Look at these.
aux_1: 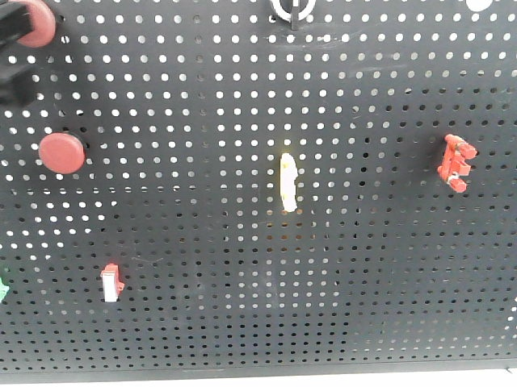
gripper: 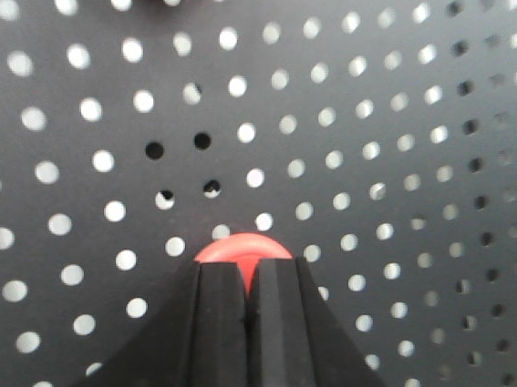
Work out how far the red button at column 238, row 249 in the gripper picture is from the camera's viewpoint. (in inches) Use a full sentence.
The distance from the camera to the red button at column 238, row 249 in the gripper picture is 5.3 inches.
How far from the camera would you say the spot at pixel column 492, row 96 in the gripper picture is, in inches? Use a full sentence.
By my estimate, the spot at pixel column 492, row 96 in the gripper picture is 7.6 inches from the camera.
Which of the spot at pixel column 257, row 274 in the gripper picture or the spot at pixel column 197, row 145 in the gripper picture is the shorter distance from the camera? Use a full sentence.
For the spot at pixel column 257, row 274 in the gripper picture versus the spot at pixel column 197, row 145 in the gripper picture, closer to the camera is the spot at pixel column 257, row 274 in the gripper picture.
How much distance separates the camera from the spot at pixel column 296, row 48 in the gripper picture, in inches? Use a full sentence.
The spot at pixel column 296, row 48 in the gripper picture lies at roughly 6.3 inches from the camera.
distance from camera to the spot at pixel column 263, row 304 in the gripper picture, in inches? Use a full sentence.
Along the camera's viewing axis, the spot at pixel column 263, row 304 in the gripper picture is 3.7 inches out.
